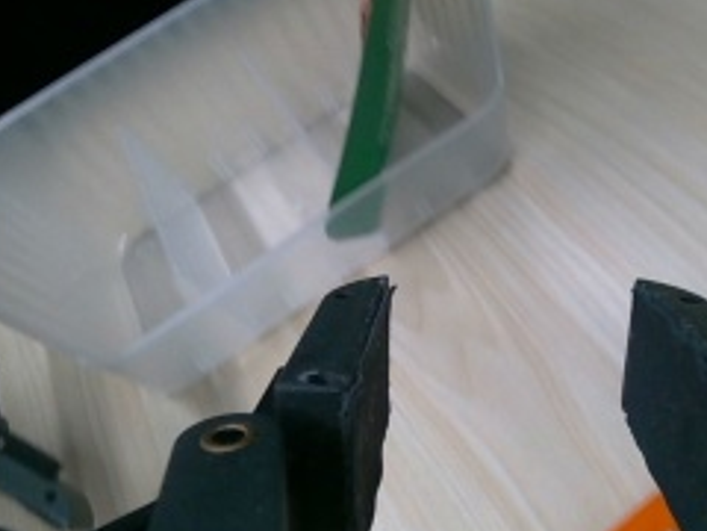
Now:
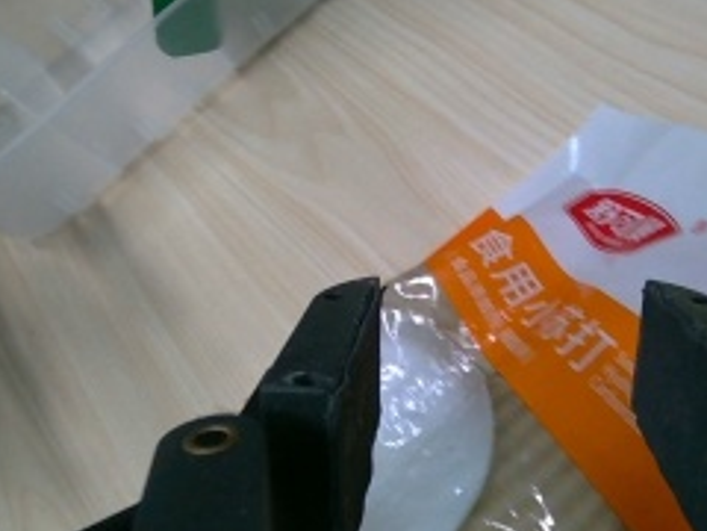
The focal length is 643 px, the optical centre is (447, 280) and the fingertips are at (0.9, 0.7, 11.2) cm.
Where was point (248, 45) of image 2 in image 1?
[405, 225]
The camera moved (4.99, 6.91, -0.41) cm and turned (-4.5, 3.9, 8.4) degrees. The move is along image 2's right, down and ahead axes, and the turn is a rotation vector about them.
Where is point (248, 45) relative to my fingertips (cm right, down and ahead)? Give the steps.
Match in image 1: (405, 225)
Lens distortion: small
With the camera's turn undone = (405, 225) rotated by (4.5, -3.9, -8.4) degrees = (349, 183)
Parallax in y = 183 - 45 = 138 px
Pixels from centre = 183 - 280 = -97 px
Depth = (focal length * move down - pixels from centre * move ahead) / parallax = (643 * 6.91 - (-97) * (-0.41)) / 138 = (4443.13 - 39.77) / 138 = 4403.36 / 138 = 31.9 cm
Right of the camera = (x - centre x) * depth / focal length = (248 - 447) * 31.9 / 643 = -9.9 cm
Down from the camera = (y - centre y) * depth / focal length = (45 - 280) * 31.9 / 643 = -11.7 cm
From the fingertips = (right, down, depth) - fingertips = (-9.9, -11.7, 31.9) - (0.9, 0.7, 11.2) = (-10.8, -12.4, 20.7) cm
Would the fingertips close on that exact spot? no
